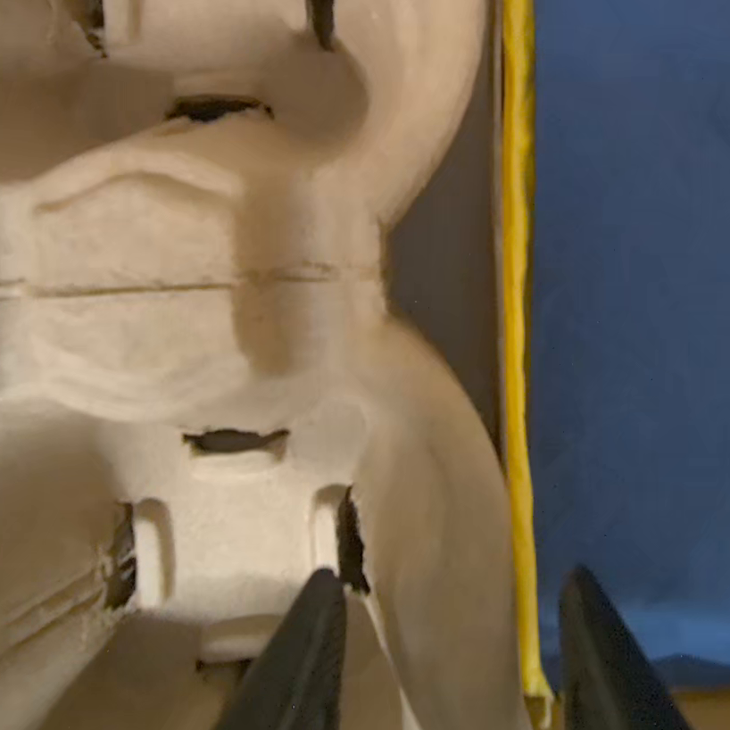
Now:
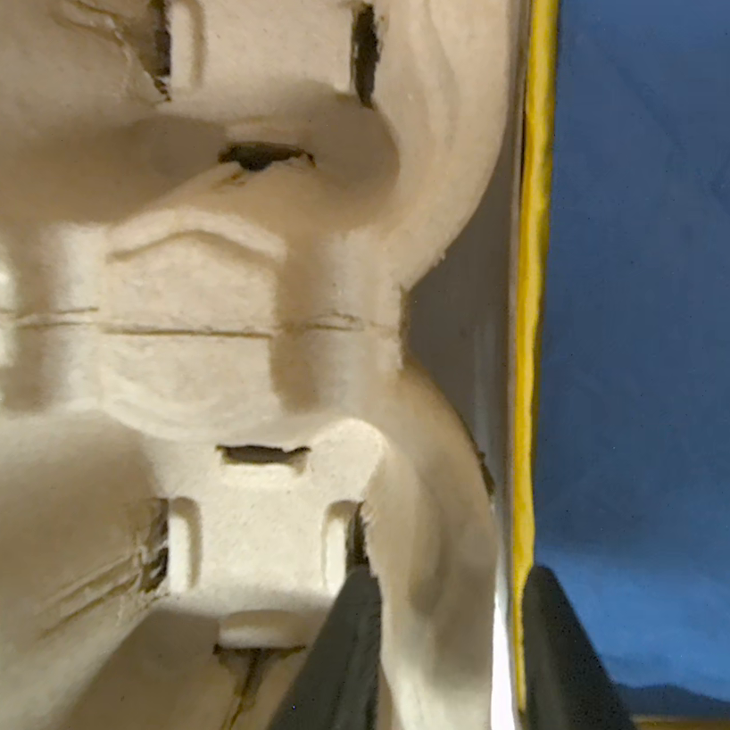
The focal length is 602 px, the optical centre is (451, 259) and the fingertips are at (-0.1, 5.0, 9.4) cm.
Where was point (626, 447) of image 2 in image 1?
[628, 403]
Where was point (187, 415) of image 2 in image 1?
[140, 387]
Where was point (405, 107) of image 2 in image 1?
[370, 31]
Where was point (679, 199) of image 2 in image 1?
[673, 130]
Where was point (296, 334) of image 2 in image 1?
[262, 286]
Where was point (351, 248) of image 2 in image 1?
[319, 188]
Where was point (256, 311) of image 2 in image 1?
[212, 258]
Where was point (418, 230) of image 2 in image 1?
[394, 151]
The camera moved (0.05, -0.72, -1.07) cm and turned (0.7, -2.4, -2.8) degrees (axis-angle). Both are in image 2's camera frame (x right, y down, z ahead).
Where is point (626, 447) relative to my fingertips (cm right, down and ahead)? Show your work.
Match in image 1: (628, 403)
Lens distortion: small, but non-square pixels can throw off triangulation
Estimated depth ≈ 11.7 cm
Right of the camera ≈ 3.4 cm
Down from the camera ≈ 3.4 cm
From the fingertips = (right, down, depth) - fingertips = (3.4, 3.4, 11.7) - (-0.1, 5.0, 9.4) = (3.5, -1.6, 2.3) cm
Between the fingers? no
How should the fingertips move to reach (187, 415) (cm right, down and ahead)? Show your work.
Match in image 1: (140, 387)
Lens distortion: small, but non-square pixels can throw off triangulation
Estimated depth ≈ 9.9 cm
Right of the camera ≈ -4.4 cm
Down from the camera ≈ 2.4 cm
From the fingertips = (right, down, depth) - fingertips = (-4.4, 2.4, 9.9) - (-0.1, 5.0, 9.4) = (-4.3, -2.6, 0.5) cm
Between the fingers? no
